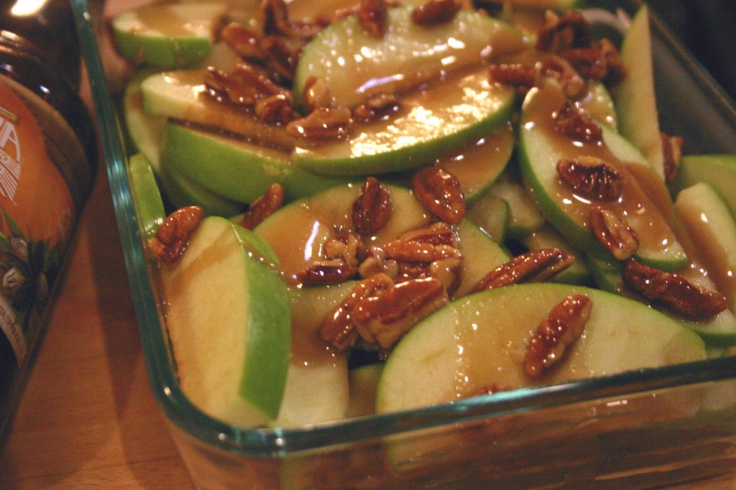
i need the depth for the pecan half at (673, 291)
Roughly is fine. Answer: 241 millimeters
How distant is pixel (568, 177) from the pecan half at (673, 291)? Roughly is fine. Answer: 40 millimeters
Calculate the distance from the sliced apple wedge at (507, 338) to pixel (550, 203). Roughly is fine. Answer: 48 millimeters
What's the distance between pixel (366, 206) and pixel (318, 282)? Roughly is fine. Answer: 28 millimeters
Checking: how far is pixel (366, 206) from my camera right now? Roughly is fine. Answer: 249 millimeters
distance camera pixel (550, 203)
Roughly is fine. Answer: 256 millimeters
